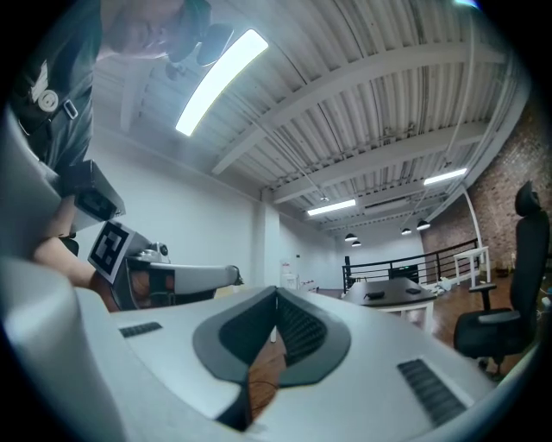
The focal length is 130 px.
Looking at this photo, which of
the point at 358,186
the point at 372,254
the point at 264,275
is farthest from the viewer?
the point at 372,254

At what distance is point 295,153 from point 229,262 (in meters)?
2.486

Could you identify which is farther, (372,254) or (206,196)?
(372,254)

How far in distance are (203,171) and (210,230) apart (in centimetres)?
113.8

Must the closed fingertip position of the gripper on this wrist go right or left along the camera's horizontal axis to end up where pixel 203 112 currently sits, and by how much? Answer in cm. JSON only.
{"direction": "left", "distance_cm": 69.1}

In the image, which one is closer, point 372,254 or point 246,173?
point 246,173

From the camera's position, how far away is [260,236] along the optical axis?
301.8 cm

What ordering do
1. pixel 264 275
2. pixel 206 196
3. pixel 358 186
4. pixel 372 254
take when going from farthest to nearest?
pixel 372 254 → pixel 358 186 → pixel 264 275 → pixel 206 196

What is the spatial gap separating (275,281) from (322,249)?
12.336 ft

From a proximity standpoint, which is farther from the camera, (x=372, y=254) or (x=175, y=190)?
(x=372, y=254)

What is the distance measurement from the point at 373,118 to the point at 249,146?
2.024m

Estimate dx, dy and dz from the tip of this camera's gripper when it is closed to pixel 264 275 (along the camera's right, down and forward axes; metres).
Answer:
(-0.223, 1.170, 2.551)

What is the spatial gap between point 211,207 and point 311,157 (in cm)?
220.9

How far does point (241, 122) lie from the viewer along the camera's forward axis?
1.691m

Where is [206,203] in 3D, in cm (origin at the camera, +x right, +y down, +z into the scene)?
(-130.8, -30.4, 229.9)

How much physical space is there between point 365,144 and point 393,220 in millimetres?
5283

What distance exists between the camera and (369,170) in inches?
83.07

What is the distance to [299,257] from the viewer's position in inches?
171.34

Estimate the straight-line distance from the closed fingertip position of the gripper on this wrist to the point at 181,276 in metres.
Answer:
0.100

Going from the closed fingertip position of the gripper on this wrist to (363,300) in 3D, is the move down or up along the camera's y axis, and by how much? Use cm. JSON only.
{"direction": "down", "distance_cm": 68.9}

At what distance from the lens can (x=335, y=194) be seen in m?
3.739

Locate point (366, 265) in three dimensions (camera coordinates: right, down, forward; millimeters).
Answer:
(2793, 1419, 3371)

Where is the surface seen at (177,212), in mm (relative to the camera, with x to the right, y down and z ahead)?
(-1628, -107, 1859)

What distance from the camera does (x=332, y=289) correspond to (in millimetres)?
5099

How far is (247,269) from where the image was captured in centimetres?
269.0

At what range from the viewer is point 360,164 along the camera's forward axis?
2135 mm

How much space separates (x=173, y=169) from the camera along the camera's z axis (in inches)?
74.06
